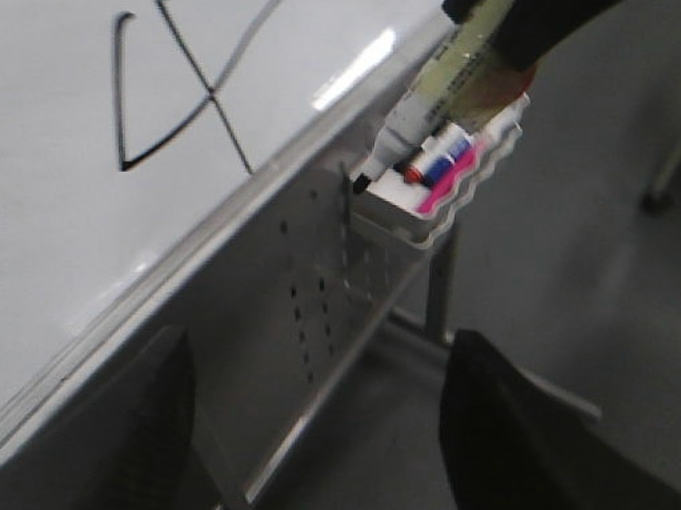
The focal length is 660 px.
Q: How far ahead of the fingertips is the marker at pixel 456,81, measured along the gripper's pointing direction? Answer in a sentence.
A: The forward distance from the fingertips along the approach axis to the marker at pixel 456,81 is 11.1 cm.
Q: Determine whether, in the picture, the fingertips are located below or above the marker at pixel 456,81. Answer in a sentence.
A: The fingertips appear below the marker at pixel 456,81 in the picture.
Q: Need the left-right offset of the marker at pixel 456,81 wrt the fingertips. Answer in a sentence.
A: The left/right displacement of the marker at pixel 456,81 relative to the tool tip is 4.5 cm to the right.
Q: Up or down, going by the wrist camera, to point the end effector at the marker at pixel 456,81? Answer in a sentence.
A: In the camera picture, the jaws need to travel toward the marker at pixel 456,81 by going up.
